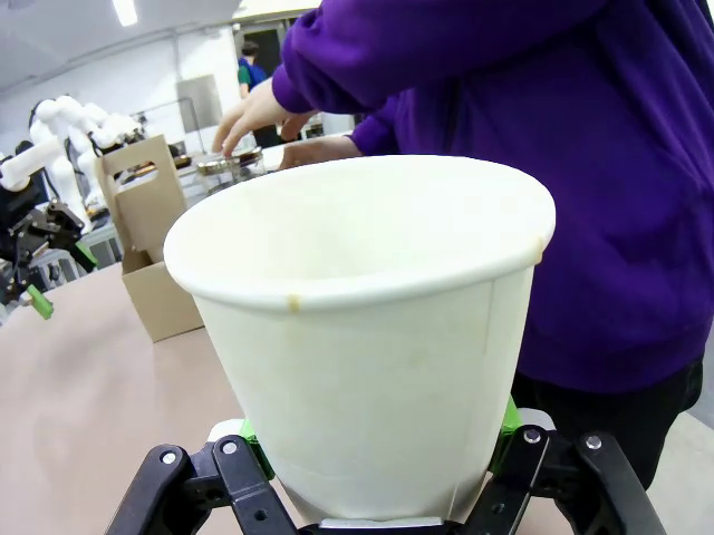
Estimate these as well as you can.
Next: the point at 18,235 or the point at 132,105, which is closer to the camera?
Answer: the point at 18,235
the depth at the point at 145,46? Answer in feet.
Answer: 16.2 ft
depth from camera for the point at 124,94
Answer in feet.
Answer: 16.6 ft
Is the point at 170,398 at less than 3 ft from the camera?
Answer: yep
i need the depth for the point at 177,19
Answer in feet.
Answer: 14.9 ft
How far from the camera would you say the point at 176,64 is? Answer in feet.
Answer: 17.2 ft
